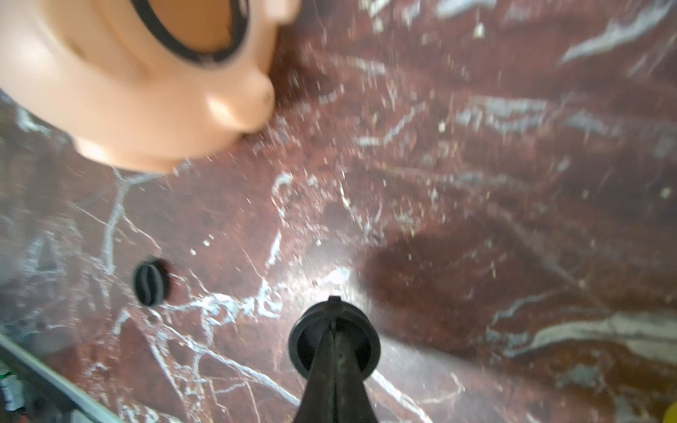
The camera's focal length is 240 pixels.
what depth is the black disc near (302, 342) at
(A) 2.8 centimetres
(B) 5.2 centimetres
(C) 9.8 centimetres
(D) 18.4 centimetres
Answer: C
how far away is the spot at (421, 330) from the camera in this shot
(A) 12.3 centimetres
(B) 6.8 centimetres
Answer: A
Along the viewing direction, how far away is the spot at (104, 171)?
(A) 10.7 centimetres
(B) 21.4 centimetres
Answer: B
For this image, is the camera closer to the spot at (410, 92) or not, when compared with the spot at (309, 379)?
(A) Yes
(B) No
Answer: B
The spot at (106, 166) and the spot at (102, 87): which of them is farther from the lens?
(A) the spot at (102, 87)
(B) the spot at (106, 166)
Answer: B
